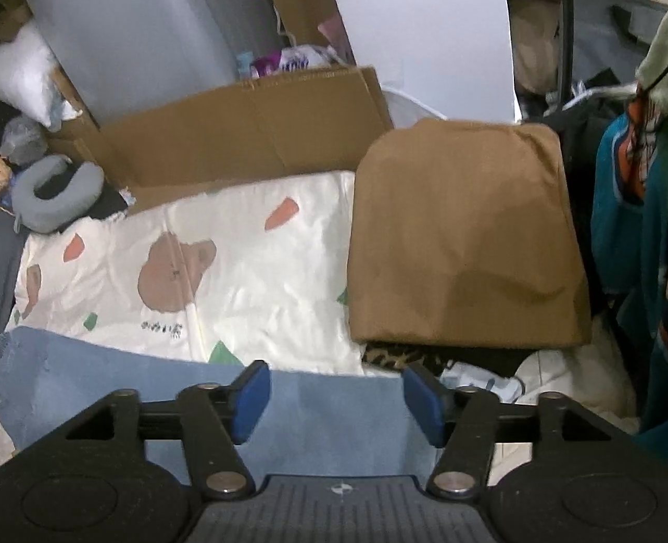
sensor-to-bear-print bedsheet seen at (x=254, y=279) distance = 595 millimetres
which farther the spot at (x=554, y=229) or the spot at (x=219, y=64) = the spot at (x=219, y=64)
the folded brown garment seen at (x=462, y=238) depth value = 400 millimetres
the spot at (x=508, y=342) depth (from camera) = 354 millimetres
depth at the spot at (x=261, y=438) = 417 millimetres
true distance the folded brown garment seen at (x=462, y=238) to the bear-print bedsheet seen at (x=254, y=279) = 331 millimetres
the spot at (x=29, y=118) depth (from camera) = 742 millimetres
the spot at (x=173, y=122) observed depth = 741 millimetres
